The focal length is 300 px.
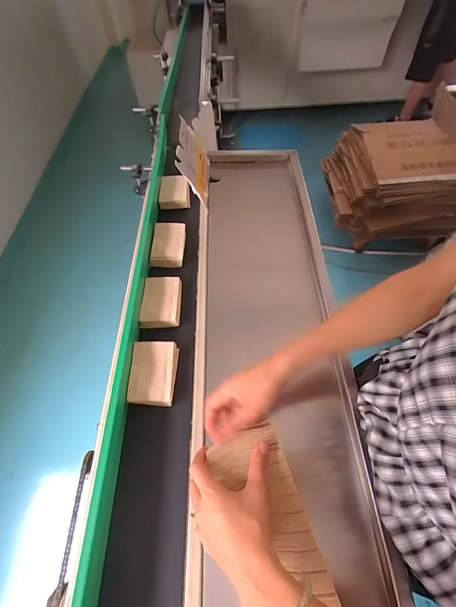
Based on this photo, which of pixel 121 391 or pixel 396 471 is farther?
pixel 121 391

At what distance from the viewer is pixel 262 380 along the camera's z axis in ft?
1.294

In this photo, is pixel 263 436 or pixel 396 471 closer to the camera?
pixel 396 471

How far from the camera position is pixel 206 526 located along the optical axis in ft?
1.071

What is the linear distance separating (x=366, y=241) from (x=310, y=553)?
5.549 feet

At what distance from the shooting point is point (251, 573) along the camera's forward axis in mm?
279

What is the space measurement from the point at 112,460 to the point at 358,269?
5.491 ft

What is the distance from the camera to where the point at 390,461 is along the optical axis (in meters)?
0.346

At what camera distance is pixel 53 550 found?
4.411 feet

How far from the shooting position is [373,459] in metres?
0.361

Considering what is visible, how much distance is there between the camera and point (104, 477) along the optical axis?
45.0 cm

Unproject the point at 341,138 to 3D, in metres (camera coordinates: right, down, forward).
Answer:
(0.684, -1.000, 1.817)

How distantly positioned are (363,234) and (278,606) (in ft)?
5.630

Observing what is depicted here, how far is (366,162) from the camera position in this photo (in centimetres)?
158.6

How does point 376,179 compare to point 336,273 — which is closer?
point 376,179

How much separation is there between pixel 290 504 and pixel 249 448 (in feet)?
0.256

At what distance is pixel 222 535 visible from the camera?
0.310 metres

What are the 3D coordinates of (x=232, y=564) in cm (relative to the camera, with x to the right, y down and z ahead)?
(0.5, 25.4, 29.3)

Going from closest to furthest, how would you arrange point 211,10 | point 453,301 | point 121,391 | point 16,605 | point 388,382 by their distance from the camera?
1. point 453,301
2. point 388,382
3. point 121,391
4. point 16,605
5. point 211,10

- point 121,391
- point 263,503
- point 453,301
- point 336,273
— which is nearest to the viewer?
point 453,301

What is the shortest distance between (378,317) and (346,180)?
154.0 centimetres

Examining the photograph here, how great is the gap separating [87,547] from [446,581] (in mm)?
416

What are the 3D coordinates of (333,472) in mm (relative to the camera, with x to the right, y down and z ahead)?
(180, 290, 515)
